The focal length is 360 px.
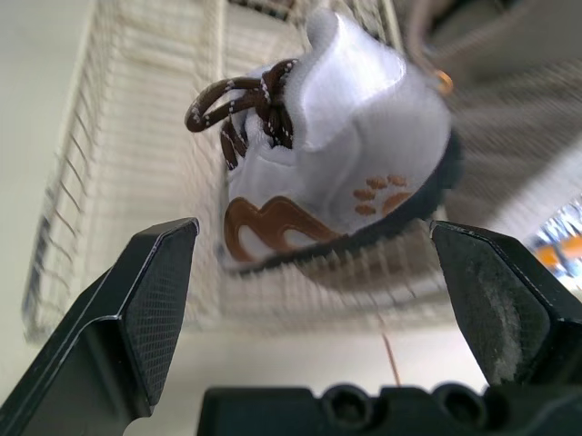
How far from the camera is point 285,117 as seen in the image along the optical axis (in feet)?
0.358

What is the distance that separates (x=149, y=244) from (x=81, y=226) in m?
0.187

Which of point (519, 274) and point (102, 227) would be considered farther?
point (102, 227)

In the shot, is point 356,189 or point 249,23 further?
point 249,23

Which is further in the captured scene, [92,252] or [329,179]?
[92,252]

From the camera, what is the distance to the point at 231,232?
0.155 meters

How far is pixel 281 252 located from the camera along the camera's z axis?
145 mm

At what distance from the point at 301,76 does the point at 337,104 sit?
0.043ft

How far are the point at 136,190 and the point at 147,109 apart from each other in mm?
70

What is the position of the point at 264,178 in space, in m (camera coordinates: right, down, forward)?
(-0.010, -0.014, 0.122)

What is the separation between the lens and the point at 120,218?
241 mm

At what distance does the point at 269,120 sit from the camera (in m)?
0.115

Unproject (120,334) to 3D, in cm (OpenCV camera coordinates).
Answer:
(-3.0, 2.0, 6.0)

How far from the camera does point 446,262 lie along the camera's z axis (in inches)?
3.82

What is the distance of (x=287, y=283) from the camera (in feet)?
0.846

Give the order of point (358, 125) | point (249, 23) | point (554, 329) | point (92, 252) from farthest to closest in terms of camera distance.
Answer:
point (249, 23) > point (92, 252) > point (358, 125) > point (554, 329)

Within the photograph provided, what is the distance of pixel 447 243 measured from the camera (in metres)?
0.096

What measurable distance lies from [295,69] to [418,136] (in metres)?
0.041

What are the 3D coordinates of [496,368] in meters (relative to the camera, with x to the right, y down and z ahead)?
(0.042, 0.031, 0.074)

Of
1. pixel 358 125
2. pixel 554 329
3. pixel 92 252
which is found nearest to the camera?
pixel 554 329

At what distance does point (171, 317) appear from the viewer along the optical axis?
81mm

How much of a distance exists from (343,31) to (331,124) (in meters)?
0.025
